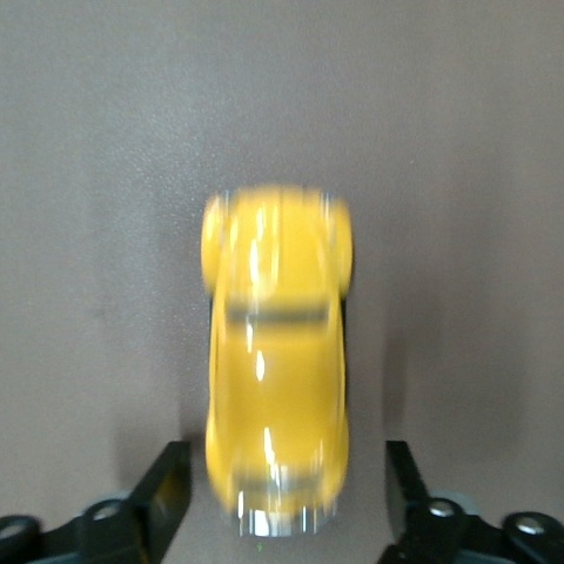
Which direction and how far sideways to align the fingertips with the yellow beetle car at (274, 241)? (in millimeters) No need to be exact.
=> left by 1 mm
What vertical offset, in the gripper frame, lies between the yellow beetle car and the gripper's approach axis? (in millimeters) No need to be exact.
=> up by 78 mm
